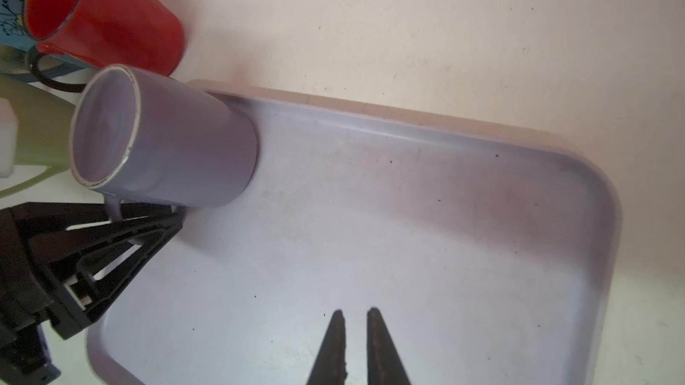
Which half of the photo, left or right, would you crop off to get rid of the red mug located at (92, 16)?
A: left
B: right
A: left
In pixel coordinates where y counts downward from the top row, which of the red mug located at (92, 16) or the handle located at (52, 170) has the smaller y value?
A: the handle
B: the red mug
B: the red mug
